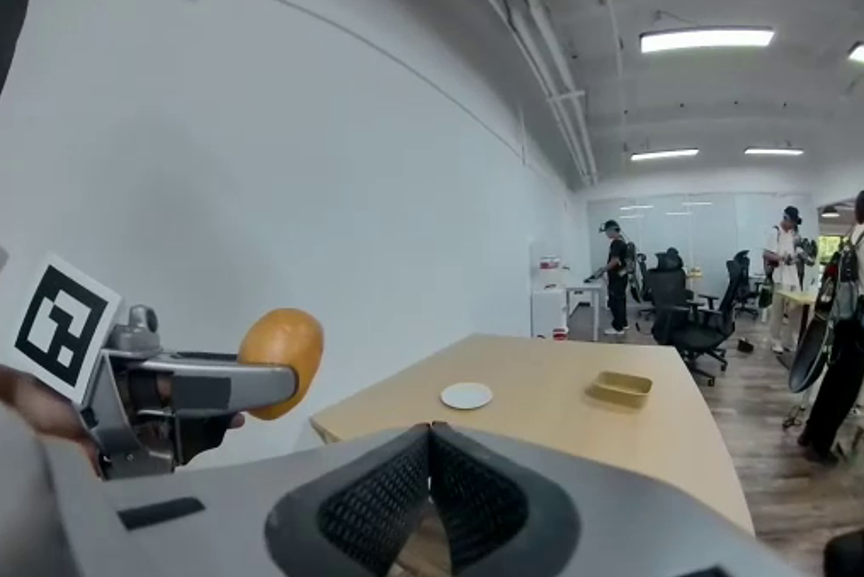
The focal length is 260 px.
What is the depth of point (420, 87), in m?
1.055
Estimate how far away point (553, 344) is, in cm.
109.9
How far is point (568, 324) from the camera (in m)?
3.917
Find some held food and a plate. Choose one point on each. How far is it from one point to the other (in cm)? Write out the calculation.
Held food: at (279, 356), depth ~ 16.1 cm
Plate: at (468, 397), depth ~ 71.9 cm
Offset in the image plane ~ 32.9 cm
Depth offset = 71.9 - 16.1 = 55.8 cm
Distance = sqrt(offset in the image plane**2 + depth offset**2) = sqrt(32.9**2 + 55.8**2) = 64.8 cm
